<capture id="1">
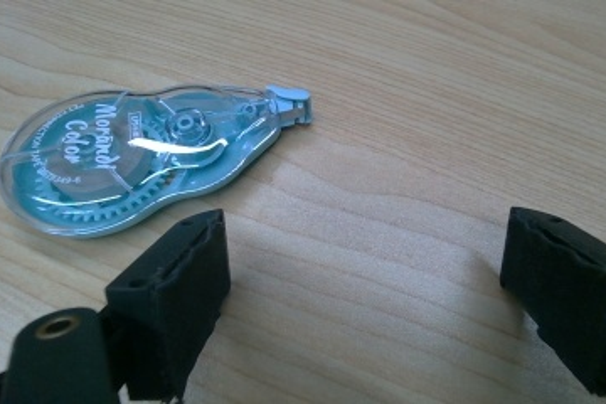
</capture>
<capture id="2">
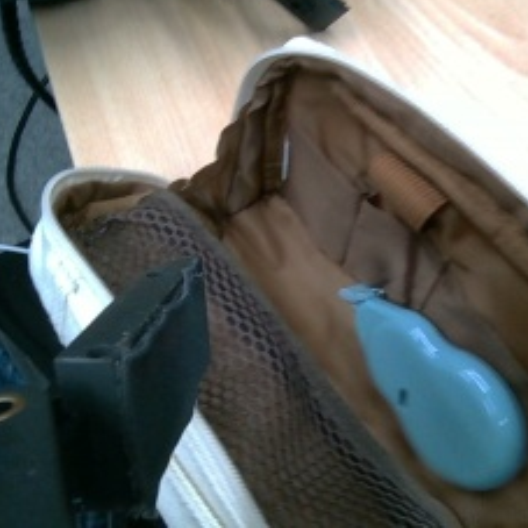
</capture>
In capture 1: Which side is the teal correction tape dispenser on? left
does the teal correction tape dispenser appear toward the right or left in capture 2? right
